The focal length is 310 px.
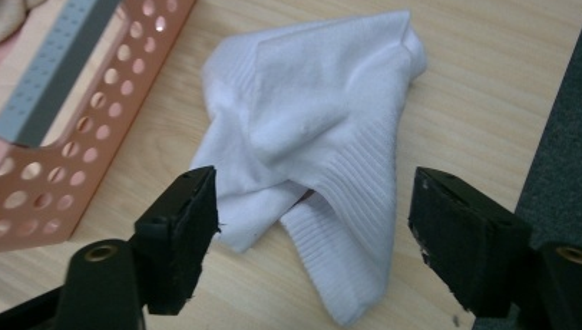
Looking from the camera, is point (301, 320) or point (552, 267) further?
point (301, 320)

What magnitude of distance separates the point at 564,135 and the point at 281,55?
96.3 cm

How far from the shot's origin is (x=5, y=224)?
0.484 feet

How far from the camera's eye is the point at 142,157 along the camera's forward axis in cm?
20.0

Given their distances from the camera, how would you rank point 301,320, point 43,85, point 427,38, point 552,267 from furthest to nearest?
point 427,38 > point 301,320 > point 43,85 > point 552,267

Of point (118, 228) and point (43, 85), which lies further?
point (118, 228)

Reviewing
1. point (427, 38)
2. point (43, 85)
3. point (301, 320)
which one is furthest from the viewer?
point (427, 38)

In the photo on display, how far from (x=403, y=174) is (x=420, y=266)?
5.3cm

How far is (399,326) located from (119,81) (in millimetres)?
209

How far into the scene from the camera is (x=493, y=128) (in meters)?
0.187

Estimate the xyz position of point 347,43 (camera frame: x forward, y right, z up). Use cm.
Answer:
(14.7, 2.7, 5.7)

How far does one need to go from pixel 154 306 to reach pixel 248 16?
19.5 centimetres

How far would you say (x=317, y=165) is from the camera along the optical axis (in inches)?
5.85

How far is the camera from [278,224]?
0.186m

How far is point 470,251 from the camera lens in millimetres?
71

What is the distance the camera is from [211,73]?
18.1 centimetres

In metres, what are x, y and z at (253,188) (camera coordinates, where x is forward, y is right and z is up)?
(0.171, -0.021, -0.013)

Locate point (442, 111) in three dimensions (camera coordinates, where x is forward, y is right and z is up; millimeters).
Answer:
(191, 92, 33)

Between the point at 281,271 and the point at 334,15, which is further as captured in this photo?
the point at 334,15

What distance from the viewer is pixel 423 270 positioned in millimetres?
175

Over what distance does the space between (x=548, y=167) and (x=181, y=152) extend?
3.050 feet

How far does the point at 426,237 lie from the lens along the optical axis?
0.091 metres

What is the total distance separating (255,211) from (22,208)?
114 millimetres
